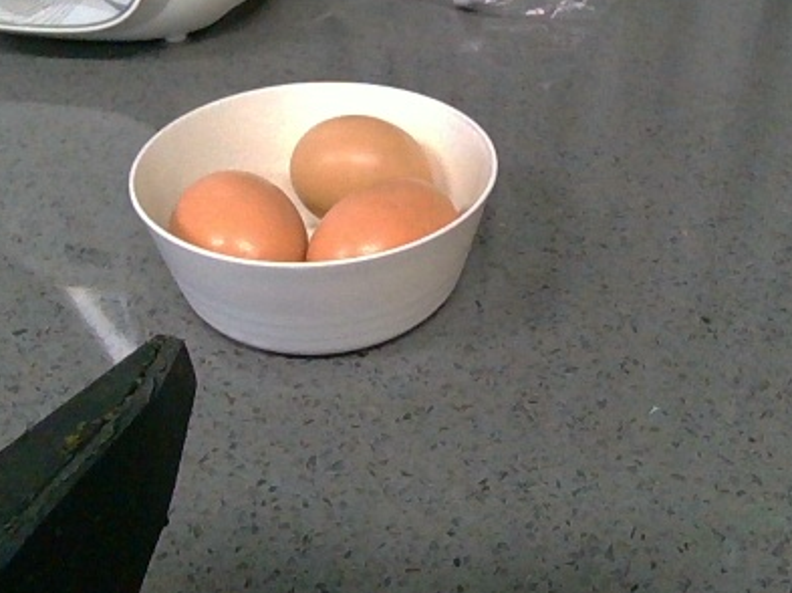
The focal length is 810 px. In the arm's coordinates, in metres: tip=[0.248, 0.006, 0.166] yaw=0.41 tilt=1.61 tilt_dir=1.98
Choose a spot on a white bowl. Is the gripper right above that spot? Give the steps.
White bowl: at (349, 303)
Going straight down, the gripper lands: below the picture
Gap right in the picture ≈ -0.035 m
Gap up in the picture ≈ 0.108 m
Picture right, in the arm's axes = (cos(yaw), sin(yaw)) = (cos(0.41), sin(0.41)) = (0.917, 0.399)
Picture up, in the arm's axes = (-sin(yaw), cos(yaw)) = (-0.399, 0.917)
Move = gap right × picture right + gap up × picture up = -0.035 × (0.917, 0.399) + 0.108 × (-0.399, 0.917) = (-0.075, 0.085) m
New position = tip + move = (0.248, 0.006) + (-0.075, 0.085) = (0.173, 0.091) m
Length of the move = √((-0.075)² + 0.085²) = 0.113 m
Lined up (within 0.02 m)? 0.113 ≥ 0.02, so no
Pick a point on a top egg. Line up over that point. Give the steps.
Top egg: at (353, 152)
Going straight down, the gripper lands: below the picture
Gap right in the picture ≈ -0.039 m
Gap up in the picture ≈ 0.175 m
Picture right, in the arm's axes = (cos(yaw), sin(yaw)) = (cos(0.41), sin(0.41)) = (0.917, 0.399)
Picture up, in the arm's axes = (-sin(yaw), cos(yaw)) = (-0.399, 0.917)
Move = gap right × picture right + gap up × picture up = -0.039 × (0.917, 0.399) + 0.175 × (-0.399, 0.917) = (-0.106, 0.145) m
New position = tip + move = (0.248, 0.006) + (-0.106, 0.145) = (0.142, 0.151) m
Length of the move = √((-0.106)² + 0.145²) = 0.180 m
Already lined up (within 0.02 m)? 0.180 ≥ 0.02, so no
